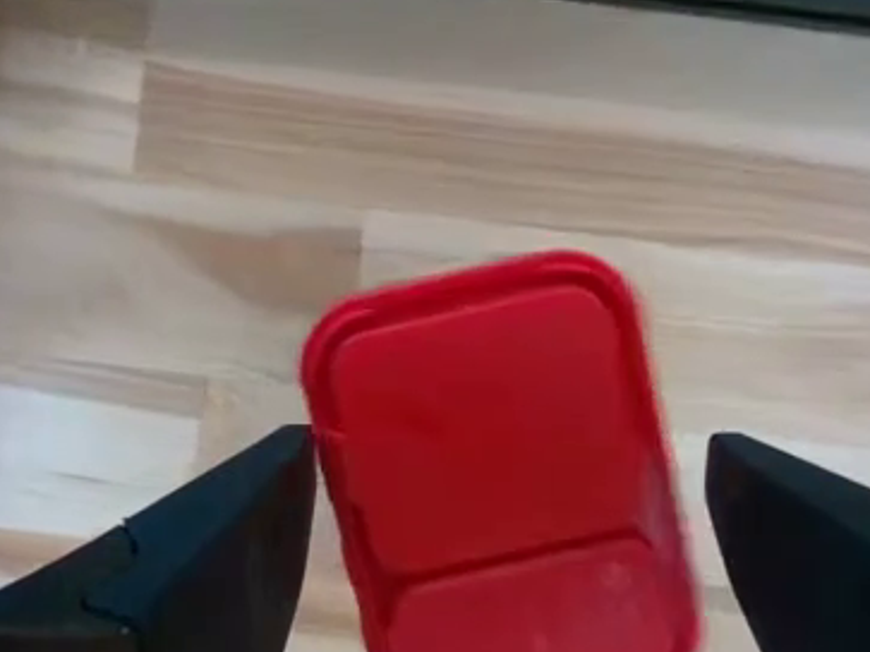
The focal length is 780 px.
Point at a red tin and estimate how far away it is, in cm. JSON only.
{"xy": [494, 485], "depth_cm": 10.5}
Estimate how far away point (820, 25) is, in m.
0.177
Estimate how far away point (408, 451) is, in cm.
10.5
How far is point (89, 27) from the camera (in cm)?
17.8
